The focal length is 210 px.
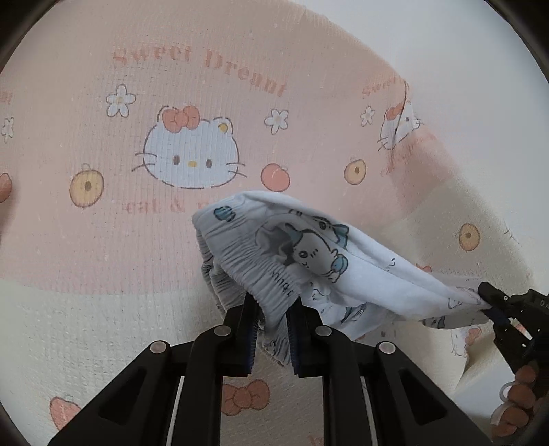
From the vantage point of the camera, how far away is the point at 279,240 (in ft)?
0.343

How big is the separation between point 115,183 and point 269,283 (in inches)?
12.61

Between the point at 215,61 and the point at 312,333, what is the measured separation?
435 mm

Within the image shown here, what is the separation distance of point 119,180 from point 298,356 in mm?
353

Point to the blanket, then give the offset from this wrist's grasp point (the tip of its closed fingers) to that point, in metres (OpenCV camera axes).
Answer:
(137, 86), offset (-0.230, -0.282, 0.110)

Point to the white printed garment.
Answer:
[309,254]

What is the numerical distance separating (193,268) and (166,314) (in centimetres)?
7.5

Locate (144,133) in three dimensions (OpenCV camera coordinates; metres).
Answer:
(-0.217, -0.166, 0.284)

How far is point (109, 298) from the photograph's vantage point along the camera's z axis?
18.3 centimetres

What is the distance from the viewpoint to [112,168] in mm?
262

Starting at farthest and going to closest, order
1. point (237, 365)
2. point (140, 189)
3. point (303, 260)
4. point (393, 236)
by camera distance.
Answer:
point (393, 236)
point (140, 189)
point (303, 260)
point (237, 365)

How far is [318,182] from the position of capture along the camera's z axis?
0.491m

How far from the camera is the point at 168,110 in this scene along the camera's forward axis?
0.962ft

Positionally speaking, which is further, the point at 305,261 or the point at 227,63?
the point at 227,63

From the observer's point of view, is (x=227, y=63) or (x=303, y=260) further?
(x=227, y=63)

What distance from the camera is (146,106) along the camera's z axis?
0.875ft

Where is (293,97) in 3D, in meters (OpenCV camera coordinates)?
(0.049, -0.297, 0.400)

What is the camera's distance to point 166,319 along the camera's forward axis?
0.659ft

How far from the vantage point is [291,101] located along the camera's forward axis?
0.403m
